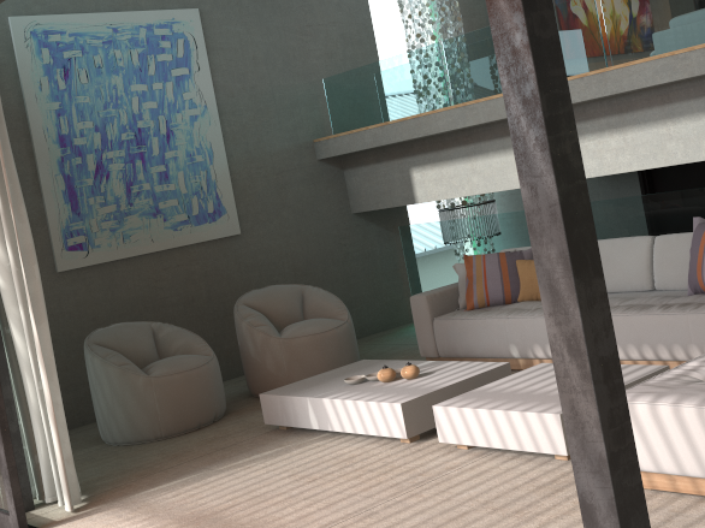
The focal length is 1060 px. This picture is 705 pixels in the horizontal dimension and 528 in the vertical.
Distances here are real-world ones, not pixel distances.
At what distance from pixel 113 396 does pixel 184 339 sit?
779 mm

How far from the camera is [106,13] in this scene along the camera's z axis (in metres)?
8.87

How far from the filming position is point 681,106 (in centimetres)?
729

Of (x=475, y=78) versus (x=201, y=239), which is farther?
(x=201, y=239)

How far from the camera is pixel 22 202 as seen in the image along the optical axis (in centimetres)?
602

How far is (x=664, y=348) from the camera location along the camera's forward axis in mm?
6352

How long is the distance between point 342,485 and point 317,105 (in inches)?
212

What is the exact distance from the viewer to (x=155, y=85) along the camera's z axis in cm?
912

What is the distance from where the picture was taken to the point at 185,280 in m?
9.25

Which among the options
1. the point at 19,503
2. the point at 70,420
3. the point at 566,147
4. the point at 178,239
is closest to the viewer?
the point at 566,147

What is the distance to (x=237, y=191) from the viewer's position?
9611mm

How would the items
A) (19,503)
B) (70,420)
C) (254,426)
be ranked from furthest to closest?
(70,420)
(254,426)
(19,503)

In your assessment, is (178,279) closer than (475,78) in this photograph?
No

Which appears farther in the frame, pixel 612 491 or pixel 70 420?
pixel 70 420

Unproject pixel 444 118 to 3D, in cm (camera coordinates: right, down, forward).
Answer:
(76, -121, 872)

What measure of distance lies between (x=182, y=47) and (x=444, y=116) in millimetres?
2429

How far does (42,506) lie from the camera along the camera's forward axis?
20.7 ft

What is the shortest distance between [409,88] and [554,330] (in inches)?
265

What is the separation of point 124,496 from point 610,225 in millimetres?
4476

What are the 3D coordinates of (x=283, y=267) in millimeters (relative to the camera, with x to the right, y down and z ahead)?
(-635, 28, 9871)

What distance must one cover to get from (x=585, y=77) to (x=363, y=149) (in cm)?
264

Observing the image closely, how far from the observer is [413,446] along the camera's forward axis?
19.6 feet

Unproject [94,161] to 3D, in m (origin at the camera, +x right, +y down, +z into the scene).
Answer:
(-2.11, -0.84, 8.75)
